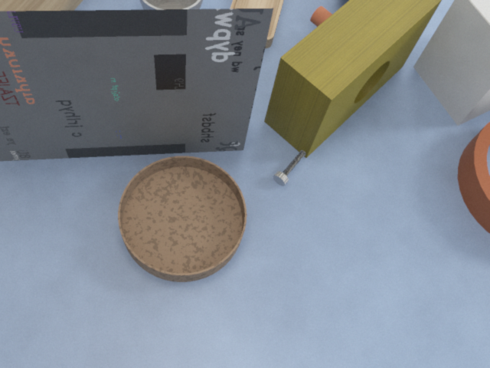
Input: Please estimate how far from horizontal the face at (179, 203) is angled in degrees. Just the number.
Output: 0
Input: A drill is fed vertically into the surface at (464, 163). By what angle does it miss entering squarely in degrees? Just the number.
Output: 90
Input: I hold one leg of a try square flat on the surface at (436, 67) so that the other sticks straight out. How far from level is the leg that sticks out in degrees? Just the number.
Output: 0
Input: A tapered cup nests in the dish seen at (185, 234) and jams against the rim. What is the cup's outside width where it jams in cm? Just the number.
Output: 7
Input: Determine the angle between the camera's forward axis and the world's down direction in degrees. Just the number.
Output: 25
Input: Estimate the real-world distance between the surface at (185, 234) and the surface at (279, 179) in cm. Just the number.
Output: 7
